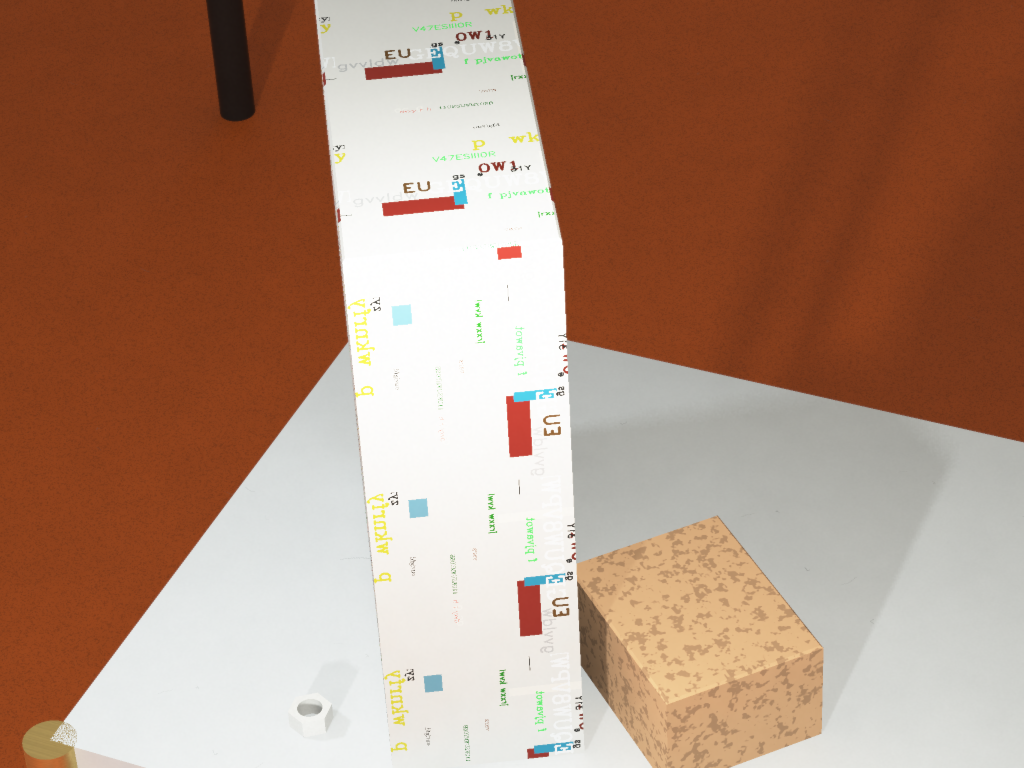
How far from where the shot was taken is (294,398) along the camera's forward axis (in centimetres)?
216.0

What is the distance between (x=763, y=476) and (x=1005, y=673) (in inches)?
5.06

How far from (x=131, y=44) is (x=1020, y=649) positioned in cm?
161.9

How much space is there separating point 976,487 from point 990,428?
1.011 metres

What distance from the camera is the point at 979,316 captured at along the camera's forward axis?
2.198 metres

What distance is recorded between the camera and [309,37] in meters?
2.532

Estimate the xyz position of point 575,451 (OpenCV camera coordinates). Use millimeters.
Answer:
(23, 25, 1127)

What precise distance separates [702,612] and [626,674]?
3.2 centimetres

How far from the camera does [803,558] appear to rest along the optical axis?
1.076 metres

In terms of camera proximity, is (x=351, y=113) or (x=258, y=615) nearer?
(x=351, y=113)

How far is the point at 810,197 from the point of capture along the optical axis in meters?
2.322

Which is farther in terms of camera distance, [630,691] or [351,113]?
[630,691]

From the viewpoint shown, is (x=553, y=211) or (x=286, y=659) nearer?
(x=553, y=211)

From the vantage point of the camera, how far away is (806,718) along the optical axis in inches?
39.36

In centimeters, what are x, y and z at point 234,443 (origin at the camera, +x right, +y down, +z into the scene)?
(-19.1, 4.1, 212.4)

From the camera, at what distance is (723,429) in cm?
113.3

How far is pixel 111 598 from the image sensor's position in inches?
78.94

